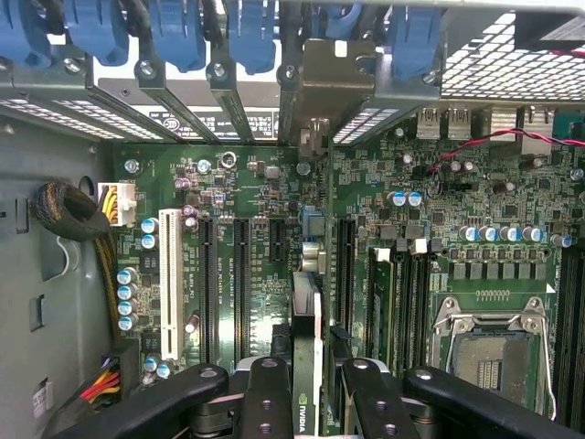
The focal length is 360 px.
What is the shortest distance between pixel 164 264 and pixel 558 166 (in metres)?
0.24

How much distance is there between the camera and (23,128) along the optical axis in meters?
0.14

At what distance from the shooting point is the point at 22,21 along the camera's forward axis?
86mm

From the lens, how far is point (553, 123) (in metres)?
0.21

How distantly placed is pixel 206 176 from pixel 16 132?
0.303 feet

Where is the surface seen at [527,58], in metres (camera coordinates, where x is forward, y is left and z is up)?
(0.123, -0.081, 0.057)

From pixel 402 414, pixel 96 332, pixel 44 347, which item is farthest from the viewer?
pixel 96 332

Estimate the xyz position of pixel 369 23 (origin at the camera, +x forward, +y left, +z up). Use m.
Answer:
(0.097, -0.021, 0.054)

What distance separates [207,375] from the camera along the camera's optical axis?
0.314ft

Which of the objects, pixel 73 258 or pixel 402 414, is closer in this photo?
pixel 402 414

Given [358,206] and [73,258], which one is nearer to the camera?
[73,258]

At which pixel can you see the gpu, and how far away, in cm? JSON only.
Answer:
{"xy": [307, 337], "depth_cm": 12.9}

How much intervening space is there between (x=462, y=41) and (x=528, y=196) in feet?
0.51

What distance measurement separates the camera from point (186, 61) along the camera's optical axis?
0.311 ft

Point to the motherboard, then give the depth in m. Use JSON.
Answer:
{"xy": [439, 229], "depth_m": 0.220}

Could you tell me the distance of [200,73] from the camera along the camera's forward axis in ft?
0.33

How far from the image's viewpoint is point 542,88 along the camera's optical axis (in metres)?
0.16

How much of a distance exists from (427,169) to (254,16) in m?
0.15

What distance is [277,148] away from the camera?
212mm
